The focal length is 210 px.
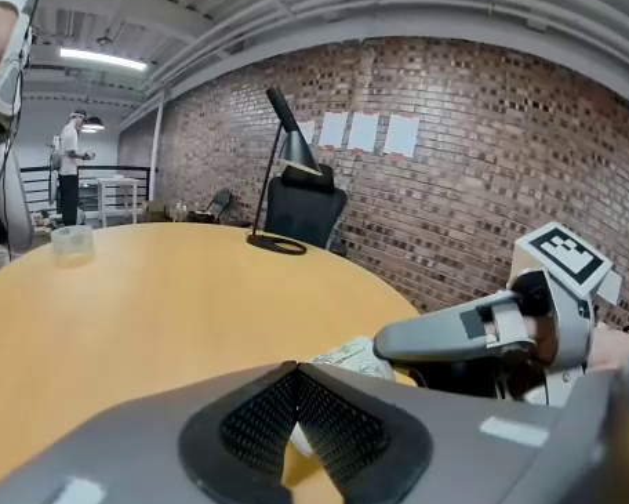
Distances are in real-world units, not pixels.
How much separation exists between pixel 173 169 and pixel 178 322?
413.0 centimetres

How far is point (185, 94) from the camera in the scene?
2.818 m

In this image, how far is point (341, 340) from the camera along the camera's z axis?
0.317 meters

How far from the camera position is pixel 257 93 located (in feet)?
6.645

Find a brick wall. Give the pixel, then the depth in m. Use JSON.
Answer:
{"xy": [476, 174], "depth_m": 1.174}

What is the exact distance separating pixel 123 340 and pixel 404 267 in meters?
1.592

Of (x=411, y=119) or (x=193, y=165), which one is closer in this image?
(x=411, y=119)

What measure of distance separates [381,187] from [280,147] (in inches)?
43.48

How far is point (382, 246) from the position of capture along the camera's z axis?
156.2cm

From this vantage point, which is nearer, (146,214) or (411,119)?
(411,119)

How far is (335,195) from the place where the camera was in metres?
1.303

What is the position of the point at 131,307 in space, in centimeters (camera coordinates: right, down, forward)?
(-28.4, 8.4, 24.7)

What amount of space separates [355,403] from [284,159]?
655 millimetres

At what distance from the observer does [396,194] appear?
4.809ft

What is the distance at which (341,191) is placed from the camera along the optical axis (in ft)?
4.371

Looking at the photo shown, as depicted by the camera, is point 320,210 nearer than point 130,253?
No

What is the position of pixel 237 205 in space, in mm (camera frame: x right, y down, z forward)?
(-909, -572, 2362)

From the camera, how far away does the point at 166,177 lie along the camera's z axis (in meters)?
3.391
